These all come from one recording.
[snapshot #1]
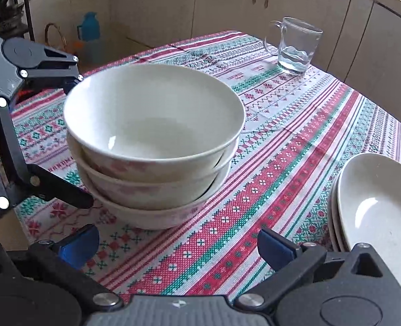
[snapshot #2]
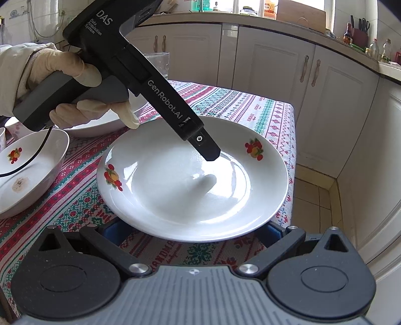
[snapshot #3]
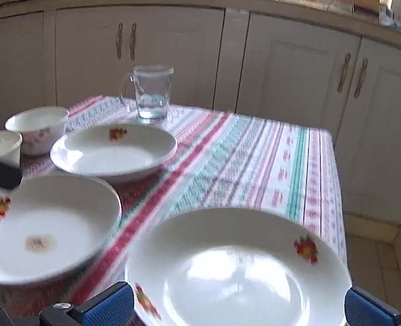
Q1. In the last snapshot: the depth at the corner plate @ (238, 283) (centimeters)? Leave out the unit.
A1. 26.5

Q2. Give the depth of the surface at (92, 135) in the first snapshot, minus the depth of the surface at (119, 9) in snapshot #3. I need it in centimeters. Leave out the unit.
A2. -98.7

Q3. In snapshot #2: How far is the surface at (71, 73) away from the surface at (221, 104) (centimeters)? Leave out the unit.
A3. 30.5

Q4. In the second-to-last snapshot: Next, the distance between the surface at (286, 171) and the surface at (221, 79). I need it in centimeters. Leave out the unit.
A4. 89.8

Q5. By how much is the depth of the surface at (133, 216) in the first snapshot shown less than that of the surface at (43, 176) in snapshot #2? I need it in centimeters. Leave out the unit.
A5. 4.3

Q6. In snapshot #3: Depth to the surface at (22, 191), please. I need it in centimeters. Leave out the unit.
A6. 34.6

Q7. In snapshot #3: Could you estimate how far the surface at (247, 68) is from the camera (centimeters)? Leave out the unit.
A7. 110.0

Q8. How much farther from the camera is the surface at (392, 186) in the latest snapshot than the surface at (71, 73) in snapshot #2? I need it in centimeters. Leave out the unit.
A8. 96.7

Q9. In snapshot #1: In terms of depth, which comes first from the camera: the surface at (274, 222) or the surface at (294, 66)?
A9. surface at (274, 222)

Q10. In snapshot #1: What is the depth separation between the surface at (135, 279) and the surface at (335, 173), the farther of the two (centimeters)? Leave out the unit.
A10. 10.1

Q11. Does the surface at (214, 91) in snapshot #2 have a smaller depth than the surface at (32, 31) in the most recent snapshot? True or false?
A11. true

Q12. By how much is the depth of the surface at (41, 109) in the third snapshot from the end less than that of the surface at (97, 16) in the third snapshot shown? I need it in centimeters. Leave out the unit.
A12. 90.1

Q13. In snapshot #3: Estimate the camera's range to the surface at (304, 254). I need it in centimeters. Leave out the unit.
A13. 28.3

